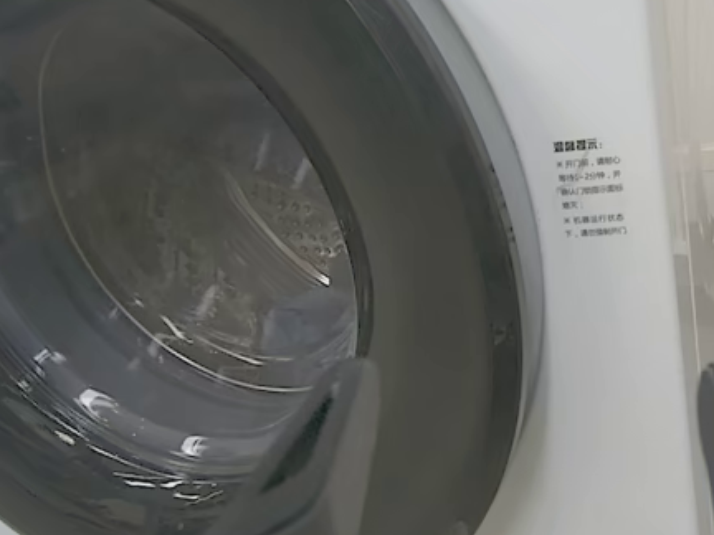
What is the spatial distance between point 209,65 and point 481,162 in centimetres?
16.4

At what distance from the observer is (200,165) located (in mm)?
462

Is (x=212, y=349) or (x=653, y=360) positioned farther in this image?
(x=212, y=349)

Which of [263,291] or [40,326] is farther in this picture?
[40,326]

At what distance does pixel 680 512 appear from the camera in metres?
0.372

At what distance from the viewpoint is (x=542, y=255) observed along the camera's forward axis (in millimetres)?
351

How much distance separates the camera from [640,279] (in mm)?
335

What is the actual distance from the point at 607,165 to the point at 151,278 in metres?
0.294

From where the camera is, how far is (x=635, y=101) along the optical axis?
307 mm

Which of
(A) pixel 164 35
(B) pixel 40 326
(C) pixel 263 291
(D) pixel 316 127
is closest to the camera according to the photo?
(D) pixel 316 127

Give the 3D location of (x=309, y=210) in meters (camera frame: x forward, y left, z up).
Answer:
(0.435, 0.023, 0.030)

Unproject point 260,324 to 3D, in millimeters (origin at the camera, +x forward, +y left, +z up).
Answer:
(488, 53, -33)

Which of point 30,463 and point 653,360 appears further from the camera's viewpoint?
point 30,463

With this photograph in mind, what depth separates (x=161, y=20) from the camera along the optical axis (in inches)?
15.59

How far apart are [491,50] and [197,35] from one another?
0.145 m

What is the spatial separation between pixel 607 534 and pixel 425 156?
21.9 centimetres

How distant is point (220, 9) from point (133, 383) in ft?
0.901

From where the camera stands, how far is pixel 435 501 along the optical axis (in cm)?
37.2

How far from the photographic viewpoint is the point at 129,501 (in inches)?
19.97

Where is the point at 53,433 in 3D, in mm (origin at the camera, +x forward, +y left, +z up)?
(533, 179, -100)

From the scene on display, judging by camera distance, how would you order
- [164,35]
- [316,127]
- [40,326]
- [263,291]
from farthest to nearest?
[40,326] > [263,291] > [164,35] > [316,127]

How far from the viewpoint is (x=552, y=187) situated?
0.336 metres

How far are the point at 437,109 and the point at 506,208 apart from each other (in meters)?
0.050
